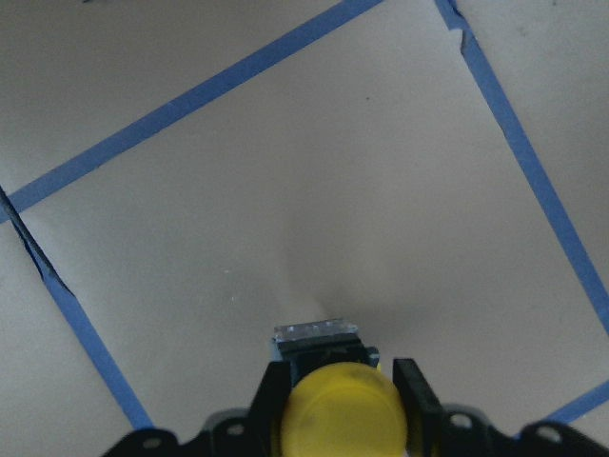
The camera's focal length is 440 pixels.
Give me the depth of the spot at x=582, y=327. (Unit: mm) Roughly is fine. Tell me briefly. I'd say 235 mm.
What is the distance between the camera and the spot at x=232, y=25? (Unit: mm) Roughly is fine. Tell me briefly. It's 220 mm away.
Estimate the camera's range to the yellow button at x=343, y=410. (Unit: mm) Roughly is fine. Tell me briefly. About 132 mm.
